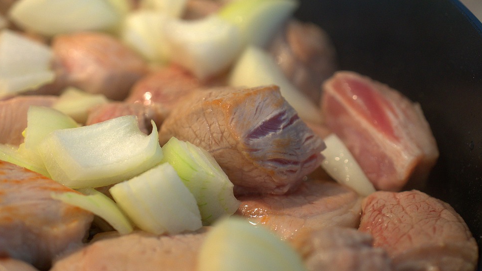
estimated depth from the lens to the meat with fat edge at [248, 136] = 230 millimetres.
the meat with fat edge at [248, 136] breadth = 35 millimetres.
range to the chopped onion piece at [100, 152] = 222 millimetres.
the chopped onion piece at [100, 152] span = 33 millimetres.
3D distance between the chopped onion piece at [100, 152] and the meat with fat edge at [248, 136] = 43 millimetres.
